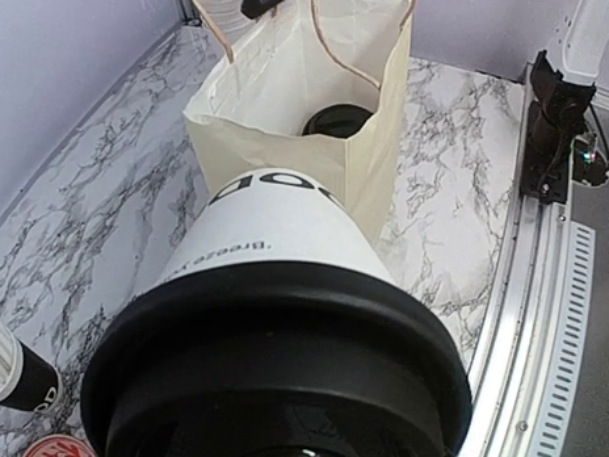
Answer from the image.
**Question:** So how far away from us is point (x=40, y=62) in this picture?
**Answer:** 62.0 centimetres

**Question:** Now find how far point (x=542, y=267) is from point (x=40, y=62).
**Answer:** 81.2 centimetres

**Question:** What's the distance to point (x=71, y=187) from the camera position?
**Answer:** 63.1 centimetres

**Question:** Please compare point (x=7, y=156) and point (x=25, y=440) and say which is nearer to the camera.
**Answer:** Point (x=25, y=440)

**Question:** If I'm looking through this camera, how far away is point (x=544, y=230)?
**Answer:** 51.2 centimetres

**Question:** Is point (x=498, y=240) more distant from the camera than 100 centimetres? Reply YES or NO.
**Answer:** NO

**Question:** Distance from camera to point (x=542, y=267): does it exceed 100 centimetres? Reply YES or NO.
**Answer:** NO

